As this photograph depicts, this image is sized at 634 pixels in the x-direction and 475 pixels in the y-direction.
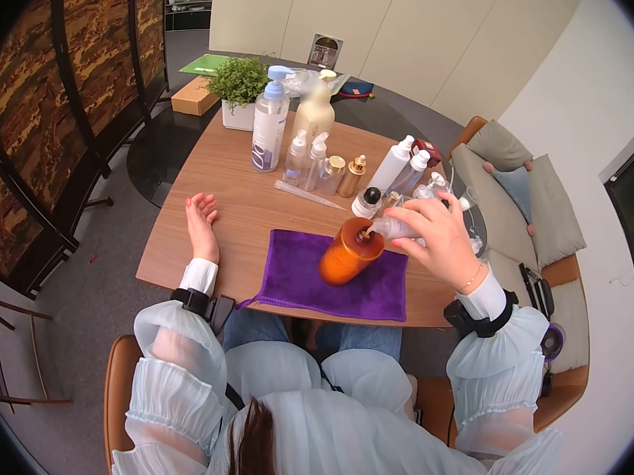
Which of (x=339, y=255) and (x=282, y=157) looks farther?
(x=282, y=157)

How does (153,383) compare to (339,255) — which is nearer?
(153,383)

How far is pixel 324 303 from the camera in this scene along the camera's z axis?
42.5cm

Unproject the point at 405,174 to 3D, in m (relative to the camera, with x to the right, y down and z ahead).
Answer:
(0.200, -0.144, 0.515)

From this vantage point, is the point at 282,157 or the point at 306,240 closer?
the point at 306,240

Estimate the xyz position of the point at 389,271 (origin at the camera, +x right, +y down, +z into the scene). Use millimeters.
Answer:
(147, 70, 478)

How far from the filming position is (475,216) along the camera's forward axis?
26.71 inches

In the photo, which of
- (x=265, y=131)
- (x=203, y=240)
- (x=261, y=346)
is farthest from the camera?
(x=261, y=346)

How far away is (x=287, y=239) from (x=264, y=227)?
5.3cm

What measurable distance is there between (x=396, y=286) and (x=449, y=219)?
0.788ft

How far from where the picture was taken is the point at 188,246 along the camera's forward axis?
0.39m

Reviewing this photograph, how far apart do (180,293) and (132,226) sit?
40.19 inches

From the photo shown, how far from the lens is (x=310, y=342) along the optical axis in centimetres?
88.6

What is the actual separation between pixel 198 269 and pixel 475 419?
0.46 m

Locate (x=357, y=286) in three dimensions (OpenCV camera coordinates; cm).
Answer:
(7.6, 9.3, 45.2)

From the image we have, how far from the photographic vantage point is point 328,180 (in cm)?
51.6

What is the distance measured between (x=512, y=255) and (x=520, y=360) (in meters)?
1.09

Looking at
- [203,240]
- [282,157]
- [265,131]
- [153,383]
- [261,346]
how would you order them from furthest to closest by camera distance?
[282,157] → [261,346] → [265,131] → [203,240] → [153,383]

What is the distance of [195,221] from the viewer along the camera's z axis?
1.156 feet

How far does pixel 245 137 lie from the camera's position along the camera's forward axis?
1.861 feet

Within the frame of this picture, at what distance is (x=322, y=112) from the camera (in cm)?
42.9

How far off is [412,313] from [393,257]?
0.13m

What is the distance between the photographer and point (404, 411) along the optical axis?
485mm
